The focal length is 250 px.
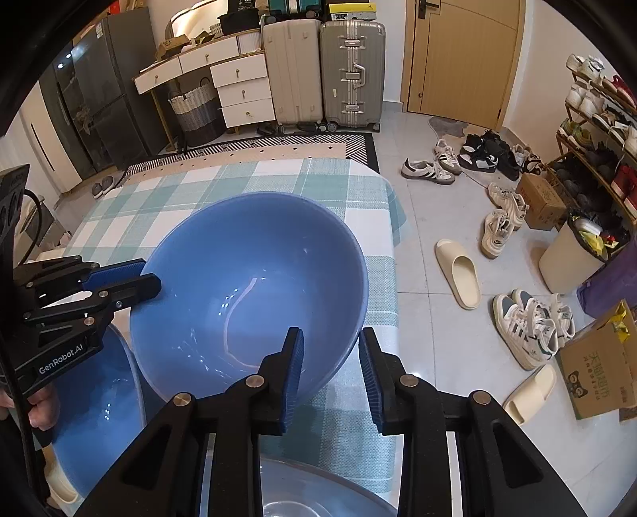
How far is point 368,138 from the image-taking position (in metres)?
1.466

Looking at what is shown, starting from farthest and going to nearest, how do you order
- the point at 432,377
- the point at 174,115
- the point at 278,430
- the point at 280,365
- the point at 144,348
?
1. the point at 174,115
2. the point at 432,377
3. the point at 144,348
4. the point at 280,365
5. the point at 278,430

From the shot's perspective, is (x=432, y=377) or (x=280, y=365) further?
(x=432, y=377)

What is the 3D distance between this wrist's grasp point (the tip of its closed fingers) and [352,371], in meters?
0.106

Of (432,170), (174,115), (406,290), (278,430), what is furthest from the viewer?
(174,115)

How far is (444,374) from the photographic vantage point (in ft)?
2.195

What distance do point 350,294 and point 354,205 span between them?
204 millimetres

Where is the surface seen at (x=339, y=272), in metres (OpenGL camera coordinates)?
(0.008, 0.002, -0.187)

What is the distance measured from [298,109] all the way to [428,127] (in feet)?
3.468

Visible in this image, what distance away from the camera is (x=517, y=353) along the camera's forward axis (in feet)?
2.117

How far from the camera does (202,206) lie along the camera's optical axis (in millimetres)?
359

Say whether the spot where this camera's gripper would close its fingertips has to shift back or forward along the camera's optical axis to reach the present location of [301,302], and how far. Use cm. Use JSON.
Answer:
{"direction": "forward", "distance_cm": 8.6}

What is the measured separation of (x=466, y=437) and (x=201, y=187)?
1.605ft

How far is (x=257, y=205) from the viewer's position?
0.211m

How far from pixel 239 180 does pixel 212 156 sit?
4.820ft

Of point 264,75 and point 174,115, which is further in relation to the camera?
point 174,115

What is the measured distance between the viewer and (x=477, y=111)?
165.6 cm

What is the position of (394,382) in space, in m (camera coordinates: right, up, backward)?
(0.025, -0.041, -0.086)

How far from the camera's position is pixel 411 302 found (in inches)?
32.11

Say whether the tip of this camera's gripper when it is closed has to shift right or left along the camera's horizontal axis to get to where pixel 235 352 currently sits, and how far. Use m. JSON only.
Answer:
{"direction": "left", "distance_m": 0.086}

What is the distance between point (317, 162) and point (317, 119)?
1409mm

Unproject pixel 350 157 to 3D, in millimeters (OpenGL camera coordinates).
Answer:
(124, 700, -1327)

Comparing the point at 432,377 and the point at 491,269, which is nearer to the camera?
the point at 432,377

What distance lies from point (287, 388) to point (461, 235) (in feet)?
3.608

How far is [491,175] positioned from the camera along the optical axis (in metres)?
1.256

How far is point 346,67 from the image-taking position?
3.660 feet

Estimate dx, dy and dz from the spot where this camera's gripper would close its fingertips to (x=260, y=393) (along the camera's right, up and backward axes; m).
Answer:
(-0.026, -0.006, 0.050)
